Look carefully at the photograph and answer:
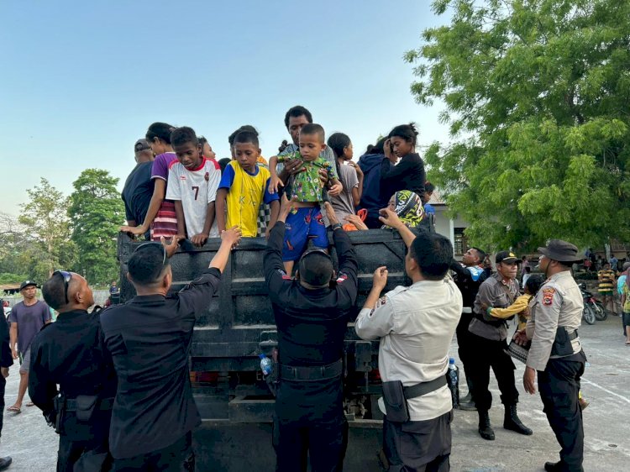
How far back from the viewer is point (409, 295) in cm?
245

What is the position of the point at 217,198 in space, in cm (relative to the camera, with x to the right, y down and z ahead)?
(-73, -28, 335)

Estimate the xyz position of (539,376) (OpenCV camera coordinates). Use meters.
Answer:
(1.77, 1.11, 3.54)

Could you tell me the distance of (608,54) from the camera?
12297 mm

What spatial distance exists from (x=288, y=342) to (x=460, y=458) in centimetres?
233

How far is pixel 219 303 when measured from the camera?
9.89 ft

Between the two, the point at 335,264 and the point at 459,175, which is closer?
the point at 335,264

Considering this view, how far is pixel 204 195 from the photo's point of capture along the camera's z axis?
3.55 m

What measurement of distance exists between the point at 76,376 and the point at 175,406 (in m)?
0.64

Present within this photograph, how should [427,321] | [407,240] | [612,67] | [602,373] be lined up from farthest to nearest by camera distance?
[612,67] > [602,373] > [407,240] > [427,321]

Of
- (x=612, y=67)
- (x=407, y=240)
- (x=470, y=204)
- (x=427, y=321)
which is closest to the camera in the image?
(x=427, y=321)

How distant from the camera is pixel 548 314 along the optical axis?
11.3ft

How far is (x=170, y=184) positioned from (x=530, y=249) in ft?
43.1

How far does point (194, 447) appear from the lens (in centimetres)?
300

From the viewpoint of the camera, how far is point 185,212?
11.6ft

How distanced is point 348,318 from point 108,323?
1.30 metres

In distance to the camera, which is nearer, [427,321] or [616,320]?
[427,321]

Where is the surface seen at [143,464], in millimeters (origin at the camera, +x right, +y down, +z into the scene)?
(-860, 1146, 2248)

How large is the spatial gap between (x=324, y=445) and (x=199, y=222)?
1895mm

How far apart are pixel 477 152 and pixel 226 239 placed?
1384 centimetres

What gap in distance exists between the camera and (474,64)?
1424cm

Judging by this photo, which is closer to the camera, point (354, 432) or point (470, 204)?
point (354, 432)

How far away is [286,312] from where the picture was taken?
2.55m
